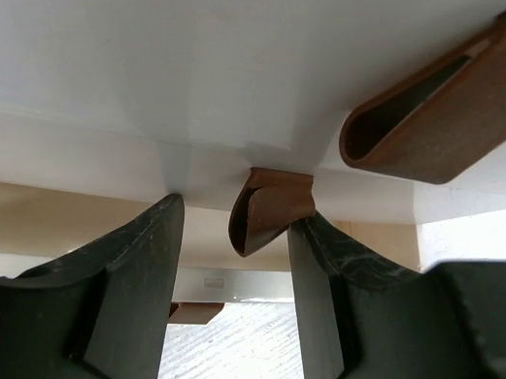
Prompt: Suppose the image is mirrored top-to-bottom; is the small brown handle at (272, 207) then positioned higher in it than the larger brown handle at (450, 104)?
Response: Yes.

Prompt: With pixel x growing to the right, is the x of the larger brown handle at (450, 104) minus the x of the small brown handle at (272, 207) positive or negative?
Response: Positive.

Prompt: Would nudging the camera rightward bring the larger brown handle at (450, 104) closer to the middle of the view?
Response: Yes.

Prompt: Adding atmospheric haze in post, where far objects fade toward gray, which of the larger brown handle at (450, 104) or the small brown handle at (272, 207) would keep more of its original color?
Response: The larger brown handle.

